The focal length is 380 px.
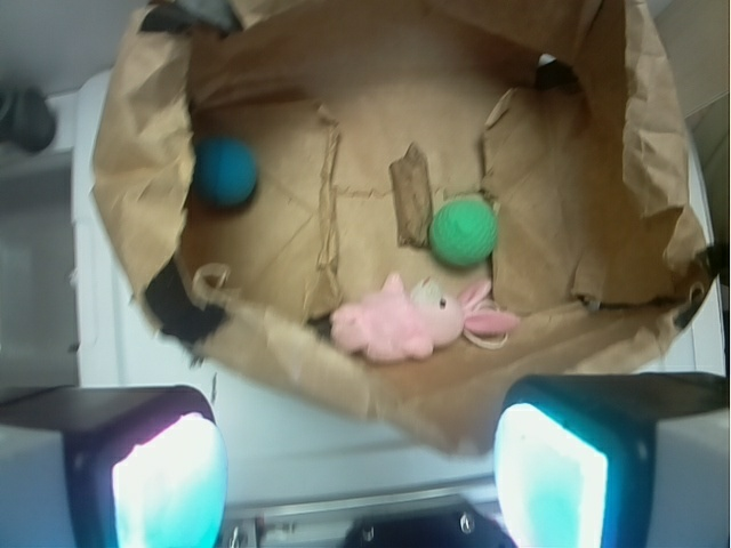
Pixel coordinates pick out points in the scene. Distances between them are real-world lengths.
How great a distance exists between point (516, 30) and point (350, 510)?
29.4cm

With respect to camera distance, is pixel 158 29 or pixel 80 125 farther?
pixel 80 125

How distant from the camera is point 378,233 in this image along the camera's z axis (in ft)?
0.811

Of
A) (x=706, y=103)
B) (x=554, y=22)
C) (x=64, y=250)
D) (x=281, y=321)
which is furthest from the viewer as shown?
(x=64, y=250)

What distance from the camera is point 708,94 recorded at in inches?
8.23

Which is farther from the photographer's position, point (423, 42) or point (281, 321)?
point (423, 42)

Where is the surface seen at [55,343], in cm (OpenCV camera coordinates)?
(-24.8, 5.4, 30.4)

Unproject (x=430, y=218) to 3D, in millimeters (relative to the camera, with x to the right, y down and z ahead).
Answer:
(53, -39, 240)

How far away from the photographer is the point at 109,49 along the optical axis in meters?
0.233

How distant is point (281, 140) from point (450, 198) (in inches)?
4.64

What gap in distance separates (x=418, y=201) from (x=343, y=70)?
0.336 ft

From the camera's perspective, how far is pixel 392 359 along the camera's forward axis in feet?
0.695

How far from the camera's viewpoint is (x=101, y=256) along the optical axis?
240 millimetres

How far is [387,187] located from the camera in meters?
0.250

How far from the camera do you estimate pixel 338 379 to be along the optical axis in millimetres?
119

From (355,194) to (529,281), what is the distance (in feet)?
0.415

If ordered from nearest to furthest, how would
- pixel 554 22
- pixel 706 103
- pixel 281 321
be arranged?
pixel 281 321, pixel 554 22, pixel 706 103

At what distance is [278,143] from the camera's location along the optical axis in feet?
0.802

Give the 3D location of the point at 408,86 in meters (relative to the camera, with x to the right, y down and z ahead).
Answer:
(0.042, -0.132, 0.253)

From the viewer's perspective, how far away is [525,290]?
0.788ft

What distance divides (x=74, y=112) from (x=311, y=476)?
0.992 ft

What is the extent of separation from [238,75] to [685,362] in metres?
0.364
